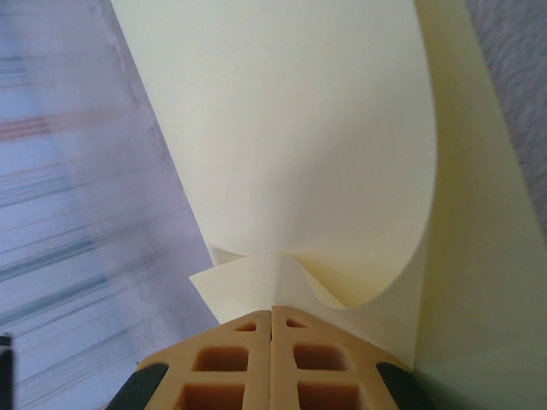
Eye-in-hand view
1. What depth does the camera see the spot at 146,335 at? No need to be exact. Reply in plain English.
Roughly 37 cm.
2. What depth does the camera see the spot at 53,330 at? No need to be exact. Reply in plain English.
Roughly 57 cm.
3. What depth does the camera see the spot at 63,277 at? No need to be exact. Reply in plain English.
Roughly 57 cm.
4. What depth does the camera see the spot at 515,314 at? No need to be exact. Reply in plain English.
Roughly 4 cm.
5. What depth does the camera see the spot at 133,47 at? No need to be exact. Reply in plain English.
Roughly 12 cm.
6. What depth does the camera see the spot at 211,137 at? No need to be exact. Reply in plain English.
Roughly 9 cm.
